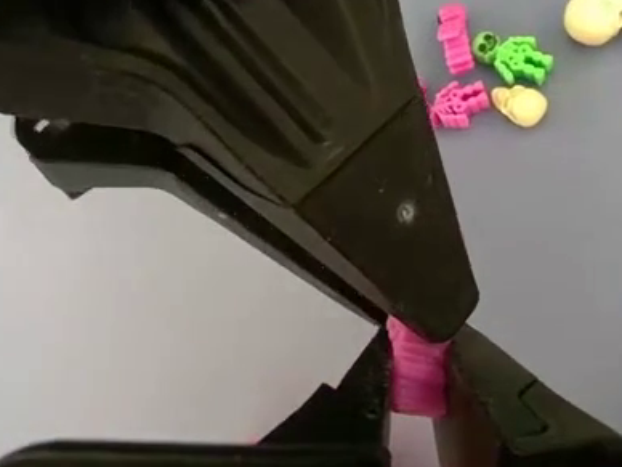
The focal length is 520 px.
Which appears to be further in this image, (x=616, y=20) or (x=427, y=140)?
(x=616, y=20)

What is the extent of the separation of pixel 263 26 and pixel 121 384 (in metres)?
0.280

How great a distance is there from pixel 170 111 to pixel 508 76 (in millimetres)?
189

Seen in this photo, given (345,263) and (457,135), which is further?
(457,135)

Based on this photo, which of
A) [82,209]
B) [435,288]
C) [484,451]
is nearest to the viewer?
[484,451]

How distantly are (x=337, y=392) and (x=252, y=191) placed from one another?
31mm

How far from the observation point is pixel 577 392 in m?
0.194

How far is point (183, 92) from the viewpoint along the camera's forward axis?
0.217ft

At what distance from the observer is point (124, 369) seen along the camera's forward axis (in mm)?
305

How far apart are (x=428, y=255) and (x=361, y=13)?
3.7cm

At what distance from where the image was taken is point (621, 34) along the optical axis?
20.9 cm

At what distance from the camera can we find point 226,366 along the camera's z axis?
0.273 meters

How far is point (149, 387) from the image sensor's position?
0.967 ft

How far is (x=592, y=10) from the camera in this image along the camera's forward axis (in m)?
0.201

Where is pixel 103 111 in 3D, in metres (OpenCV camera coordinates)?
(-0.029, -0.017, 0.074)

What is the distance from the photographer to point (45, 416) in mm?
330

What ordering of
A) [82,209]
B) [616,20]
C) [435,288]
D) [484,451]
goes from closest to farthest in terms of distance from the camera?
1. [484,451]
2. [435,288]
3. [616,20]
4. [82,209]

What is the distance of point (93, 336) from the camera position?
0.322m

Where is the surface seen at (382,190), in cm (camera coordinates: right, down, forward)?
(1.1, -0.6, 7.7)

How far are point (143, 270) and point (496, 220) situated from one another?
202mm

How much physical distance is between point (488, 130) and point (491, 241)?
50mm

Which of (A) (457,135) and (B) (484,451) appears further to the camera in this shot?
(A) (457,135)

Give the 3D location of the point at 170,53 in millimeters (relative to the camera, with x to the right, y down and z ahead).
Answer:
(-17, -22, 65)
